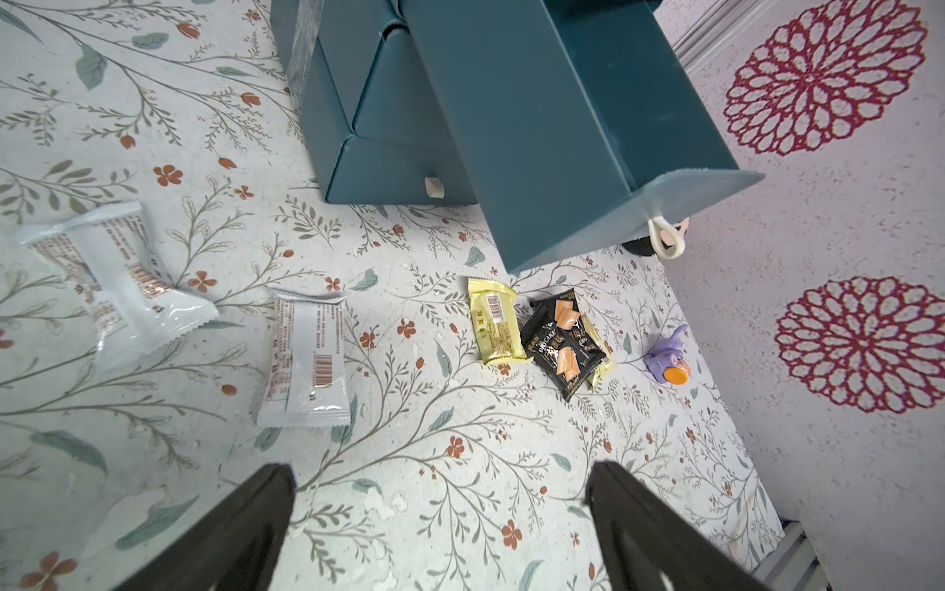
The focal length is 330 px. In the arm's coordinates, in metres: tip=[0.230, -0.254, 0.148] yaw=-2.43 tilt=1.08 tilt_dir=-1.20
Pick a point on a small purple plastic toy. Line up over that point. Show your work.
Small purple plastic toy: pixel (667, 366)
Spot straight below the gripper: (325, 486)
Gap right in the image ≈ 0.407 m
Gap up in the image ≈ 0.130 m
Image right, in the arm's axes = (cos(yaw), sin(yaw)) = (cos(-2.43), sin(-2.43)) = (-0.757, -0.653)
Image up, in the arm's axes = (-sin(yaw), cos(yaw)) = (0.653, -0.757)
Move = gap right * image right + gap up * image up = 0.407 * (-0.757, -0.653) + 0.130 * (0.653, -0.757) = (-0.223, -0.364) m
Target = tip + move = (0.230, -0.254) + (-0.223, -0.364) = (0.007, -0.618) m
Length of the move = sqrt((-0.223)^2 + (-0.364)^2) = 0.427 m
Lined up before moving (within 0.02 m)? 0.427 >= 0.02, so no
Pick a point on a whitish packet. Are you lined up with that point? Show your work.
Whitish packet: pixel (100, 247)
Spot straight below the gripper: (325, 486)
Gap right in the image ≈ -0.140 m
Gap up in the image ≈ 0.104 m
Image right, in the arm's axes = (cos(yaw), sin(yaw)) = (cos(-2.43), sin(-2.43)) = (-0.757, -0.653)
Image up, in the arm's axes = (-sin(yaw), cos(yaw)) = (0.653, -0.757)
Move = gap right * image right + gap up * image up = -0.140 * (-0.757, -0.653) + 0.104 * (0.653, -0.757) = (0.174, 0.013) m
Target = tip + move = (0.230, -0.254) + (0.174, 0.013) = (0.404, -0.241) m
Length of the move = sqrt(0.174^2 + 0.013^2) = 0.174 m
Lined up (within 0.02 m)? 0.174 >= 0.02, so no
